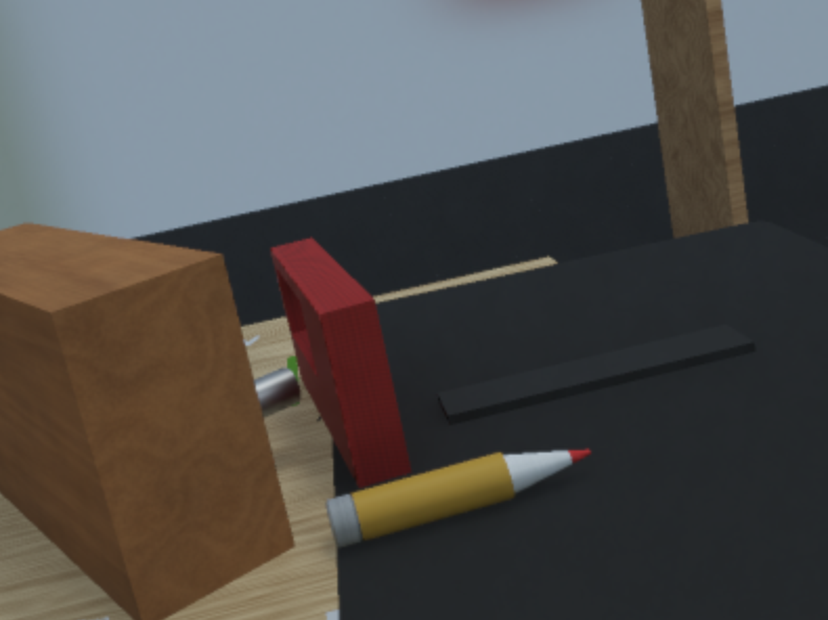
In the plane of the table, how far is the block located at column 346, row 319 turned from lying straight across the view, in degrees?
74
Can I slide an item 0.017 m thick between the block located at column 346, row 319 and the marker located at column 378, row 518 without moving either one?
yes
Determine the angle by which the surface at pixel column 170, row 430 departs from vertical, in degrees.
0
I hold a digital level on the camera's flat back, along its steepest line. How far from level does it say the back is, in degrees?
73
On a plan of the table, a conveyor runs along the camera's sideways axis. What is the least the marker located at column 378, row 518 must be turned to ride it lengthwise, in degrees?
12
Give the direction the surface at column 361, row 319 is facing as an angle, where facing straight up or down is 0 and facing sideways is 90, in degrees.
90
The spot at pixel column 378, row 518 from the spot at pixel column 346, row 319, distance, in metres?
0.076
